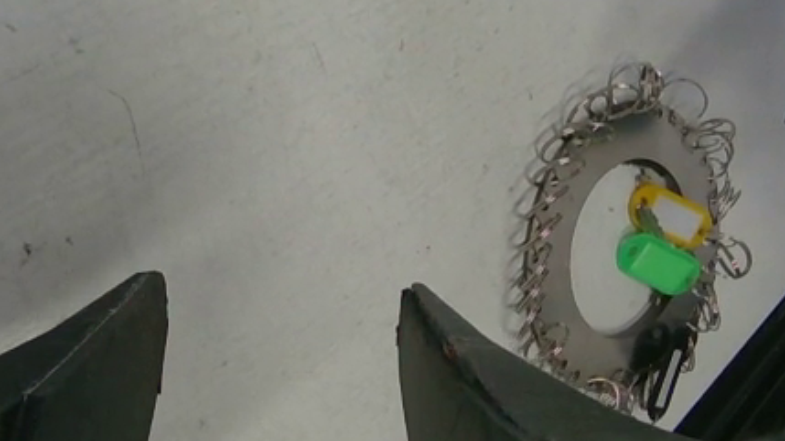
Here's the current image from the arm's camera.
**Question:** Is more or less of the green tag at pixel (650, 258) found on the photo's left half than on its right half?
**Answer:** Less.

**Question:** If someone blew on the green tag at pixel (650, 258) from the side facing the middle of the photo, which way would it drift in the image, right or left?
**Answer:** Right.

